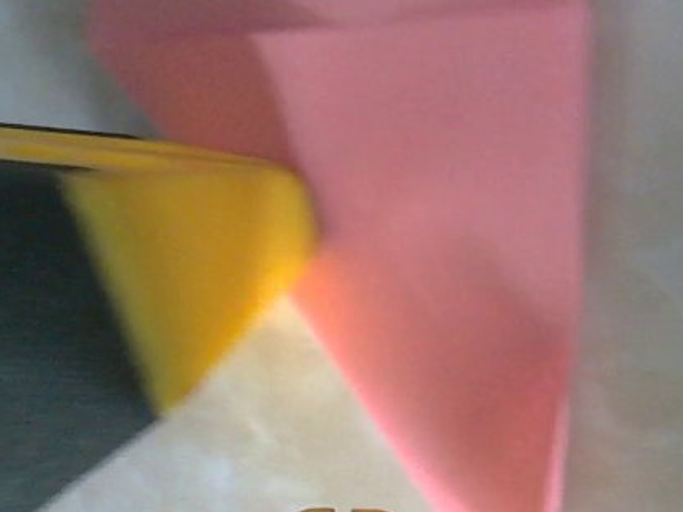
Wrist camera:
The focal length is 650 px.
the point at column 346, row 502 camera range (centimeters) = 13
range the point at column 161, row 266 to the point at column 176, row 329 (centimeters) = 1
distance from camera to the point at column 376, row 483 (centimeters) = 12
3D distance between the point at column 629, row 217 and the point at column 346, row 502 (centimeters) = 8
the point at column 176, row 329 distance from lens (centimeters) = 9
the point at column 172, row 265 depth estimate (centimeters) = 9
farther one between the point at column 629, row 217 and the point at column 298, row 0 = point at column 298, row 0
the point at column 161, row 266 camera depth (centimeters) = 9
